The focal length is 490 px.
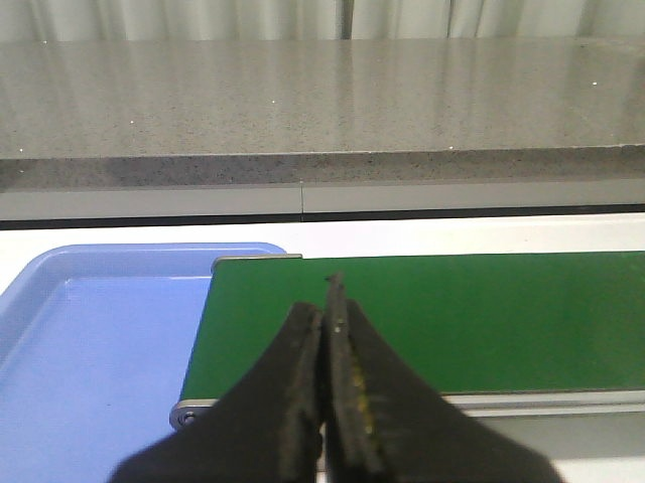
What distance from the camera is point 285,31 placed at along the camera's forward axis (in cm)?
108.5

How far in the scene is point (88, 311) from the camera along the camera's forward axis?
0.48 meters

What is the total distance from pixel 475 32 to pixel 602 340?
901 mm

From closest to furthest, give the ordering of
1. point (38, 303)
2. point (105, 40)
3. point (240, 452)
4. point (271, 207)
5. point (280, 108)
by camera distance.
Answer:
point (240, 452), point (38, 303), point (271, 207), point (280, 108), point (105, 40)

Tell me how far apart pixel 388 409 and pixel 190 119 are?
2.138ft

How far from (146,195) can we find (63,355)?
0.22m

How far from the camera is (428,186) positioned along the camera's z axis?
602 millimetres

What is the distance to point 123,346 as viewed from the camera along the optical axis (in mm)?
441

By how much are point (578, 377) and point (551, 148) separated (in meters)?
0.33

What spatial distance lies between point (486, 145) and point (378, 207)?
0.15 metres

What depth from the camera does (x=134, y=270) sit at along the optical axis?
52.0 cm

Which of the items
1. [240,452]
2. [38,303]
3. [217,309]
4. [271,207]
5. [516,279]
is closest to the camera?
[240,452]

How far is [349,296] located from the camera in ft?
1.30

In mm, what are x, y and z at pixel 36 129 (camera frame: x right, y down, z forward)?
(-370, -116, 643)

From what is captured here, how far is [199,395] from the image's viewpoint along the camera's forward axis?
31.6cm

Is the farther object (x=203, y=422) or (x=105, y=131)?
(x=105, y=131)

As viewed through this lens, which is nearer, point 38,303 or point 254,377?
point 254,377

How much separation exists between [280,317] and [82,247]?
26.6 cm

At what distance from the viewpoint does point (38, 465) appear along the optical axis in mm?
343

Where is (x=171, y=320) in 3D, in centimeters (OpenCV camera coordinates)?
(-14.3, 9.6, 46.7)

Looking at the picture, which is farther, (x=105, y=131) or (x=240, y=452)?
(x=105, y=131)

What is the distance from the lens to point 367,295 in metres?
0.40

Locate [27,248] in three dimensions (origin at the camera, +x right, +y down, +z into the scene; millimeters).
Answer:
(-340, 33, 574)
